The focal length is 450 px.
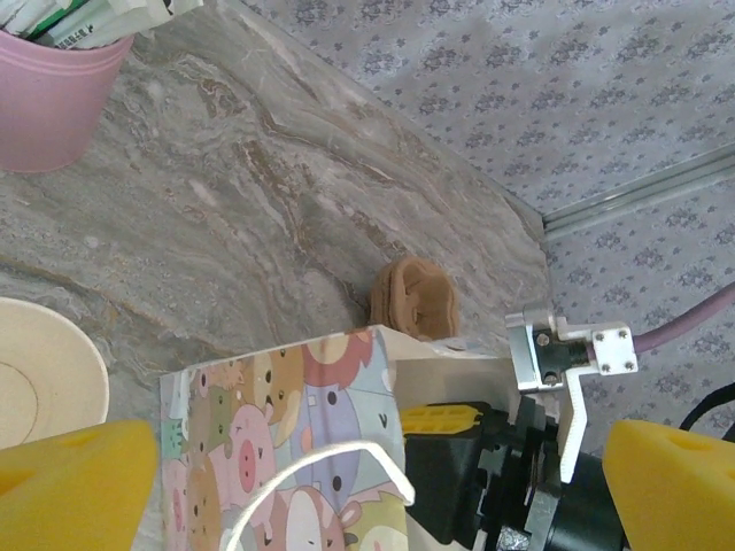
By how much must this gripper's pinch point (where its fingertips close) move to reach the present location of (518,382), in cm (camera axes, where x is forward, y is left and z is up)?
(11.5, -6.6, -1.4)

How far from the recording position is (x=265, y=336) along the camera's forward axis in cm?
45.3

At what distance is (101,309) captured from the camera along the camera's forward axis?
363 mm

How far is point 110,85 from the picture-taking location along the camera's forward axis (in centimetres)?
31.3

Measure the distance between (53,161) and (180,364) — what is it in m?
0.19

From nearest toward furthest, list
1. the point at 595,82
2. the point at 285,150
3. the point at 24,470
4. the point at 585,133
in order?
the point at 24,470, the point at 285,150, the point at 595,82, the point at 585,133

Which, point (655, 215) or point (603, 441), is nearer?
point (603, 441)

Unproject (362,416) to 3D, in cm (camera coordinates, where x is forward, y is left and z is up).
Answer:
(21.1, 0.5, -6.6)

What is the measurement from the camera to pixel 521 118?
0.73 metres

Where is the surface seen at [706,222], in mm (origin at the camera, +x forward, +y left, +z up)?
(771, -578, 94)

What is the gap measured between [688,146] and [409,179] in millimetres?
497

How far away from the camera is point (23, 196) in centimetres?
34.7

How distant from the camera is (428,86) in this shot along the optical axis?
67.8 cm

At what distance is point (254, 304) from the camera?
0.45 m

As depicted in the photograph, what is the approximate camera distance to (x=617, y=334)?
0.635 feet

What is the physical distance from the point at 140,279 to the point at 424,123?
0.53m

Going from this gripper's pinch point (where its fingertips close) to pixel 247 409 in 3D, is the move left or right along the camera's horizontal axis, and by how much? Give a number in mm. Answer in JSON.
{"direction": "left", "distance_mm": 81}

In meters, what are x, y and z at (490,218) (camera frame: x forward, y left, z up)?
(0.804, -0.210, 0.103)

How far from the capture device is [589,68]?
0.63 metres

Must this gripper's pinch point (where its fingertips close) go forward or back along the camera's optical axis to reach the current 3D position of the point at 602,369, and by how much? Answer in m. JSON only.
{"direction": "forward", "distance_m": 0.102}

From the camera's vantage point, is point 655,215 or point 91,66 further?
point 655,215

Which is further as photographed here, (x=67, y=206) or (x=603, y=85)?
(x=603, y=85)

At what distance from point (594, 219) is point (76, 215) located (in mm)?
898

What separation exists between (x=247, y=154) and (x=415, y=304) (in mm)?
262

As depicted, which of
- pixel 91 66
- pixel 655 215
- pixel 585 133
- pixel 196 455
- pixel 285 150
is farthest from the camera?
pixel 655 215

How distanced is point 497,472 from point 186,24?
20.87 inches

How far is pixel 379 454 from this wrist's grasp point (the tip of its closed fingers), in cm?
11.4
